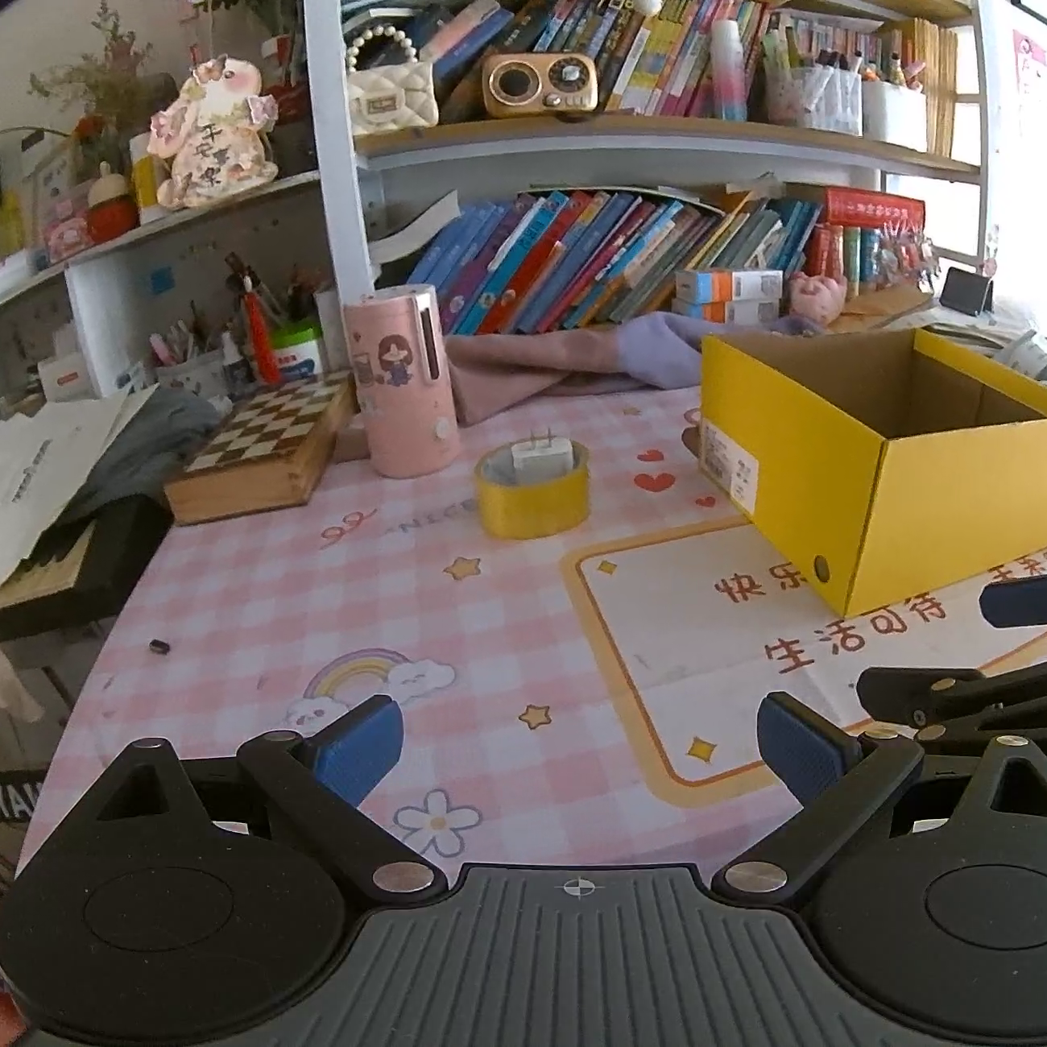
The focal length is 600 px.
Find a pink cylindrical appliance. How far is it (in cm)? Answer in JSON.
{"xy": [401, 386], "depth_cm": 47.8}
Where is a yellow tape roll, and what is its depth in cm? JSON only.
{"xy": [534, 500], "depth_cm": 41.8}
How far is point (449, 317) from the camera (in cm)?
73.0
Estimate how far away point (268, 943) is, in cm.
4.5
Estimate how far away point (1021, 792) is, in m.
0.07
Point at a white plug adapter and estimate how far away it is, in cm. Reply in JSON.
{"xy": [542, 460], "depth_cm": 43.4}
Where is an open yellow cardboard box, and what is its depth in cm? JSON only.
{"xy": [806, 468], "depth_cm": 34.8}
